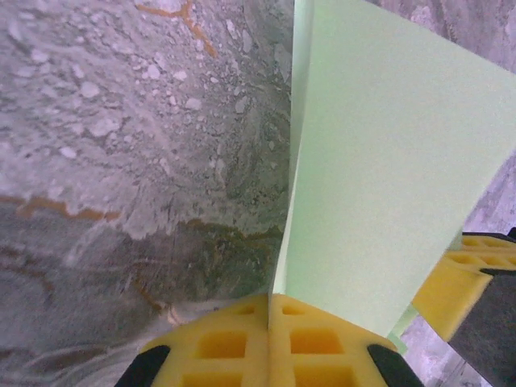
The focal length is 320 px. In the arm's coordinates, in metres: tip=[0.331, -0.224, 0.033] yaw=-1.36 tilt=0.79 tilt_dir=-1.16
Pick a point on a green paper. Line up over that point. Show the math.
Green paper: pixel (407, 124)
Spot straight below the gripper: (226, 286)
Offset right in the picture ~ 0.053 m
Offset up in the picture ~ 0.051 m
Picture right, in the arm's axes = (cos(yaw), sin(yaw)) = (cos(-1.36), sin(-1.36)) = (0.209, -0.978)
Picture up, in the arm's axes = (-sin(yaw), cos(yaw)) = (0.978, 0.209)
Move = offset right * picture right + offset up * picture up = 0.053 * (0.209, -0.978) + 0.051 * (0.978, 0.209) = (0.061, -0.041) m
New position = tip + move = (0.331, -0.224) + (0.061, -0.041) = (0.392, -0.265) m
Length of the move = sqrt(0.061**2 + (-0.041)**2) = 0.073 m
Lined up before the move (within 0.02 m)? 0.073 >= 0.02, so no
